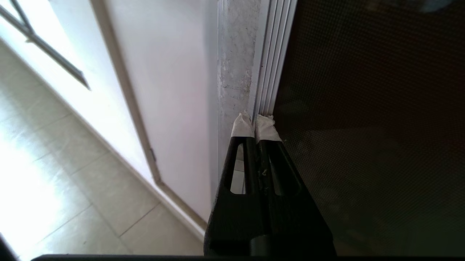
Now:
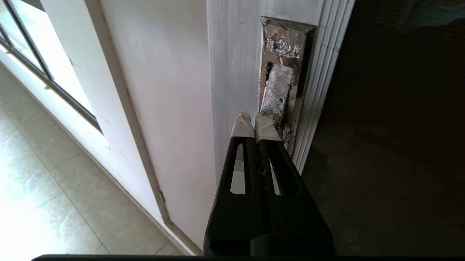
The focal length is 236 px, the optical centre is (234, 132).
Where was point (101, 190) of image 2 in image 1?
[90, 152]
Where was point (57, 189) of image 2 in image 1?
[44, 149]
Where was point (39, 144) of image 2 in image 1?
[23, 104]
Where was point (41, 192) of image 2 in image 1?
[27, 152]
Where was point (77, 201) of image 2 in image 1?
[65, 162]
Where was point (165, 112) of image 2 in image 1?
[153, 49]
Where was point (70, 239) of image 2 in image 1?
[59, 197]
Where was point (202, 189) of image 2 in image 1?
[194, 139]
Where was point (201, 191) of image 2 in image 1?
[193, 143]
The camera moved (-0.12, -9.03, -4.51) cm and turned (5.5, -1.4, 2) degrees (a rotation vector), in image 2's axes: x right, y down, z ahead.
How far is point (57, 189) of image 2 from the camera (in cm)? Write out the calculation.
In image 1: (44, 149)
Lens distortion: small
Without the rotation = (44, 149) rotated by (-5.5, 1.4, -2) degrees = (52, 178)
Parallax in y = 178 - 189 = -11 px
Pixels from centre = 178 - 132 = 46 px
Depth = (focal length * move down - pixels from centre * move ahead) / parallax = (236 * (-9.03) - 46 * (-4.51)) / (-11) = (-2131.08 - (-207.46)) / (-11) = -1923.62 / (-11) = 174.9 cm
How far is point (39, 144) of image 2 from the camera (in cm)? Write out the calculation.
In image 1: (23, 104)
Lens distortion: small
Without the rotation = (23, 104) rotated by (-5.5, 1.4, -2) degrees = (34, 134)
Parallax in y = 134 - 144 = -10 px
Pixels from centre = 134 - 132 = 2 px
Depth = (focal length * move down - pixels from centre * move ahead) / parallax = (236 * (-9.03) - 2 * (-4.51)) / (-10) = (-2131.08 - (-9.02)) / (-10) = -2122.06 / (-10) = 212.2 cm
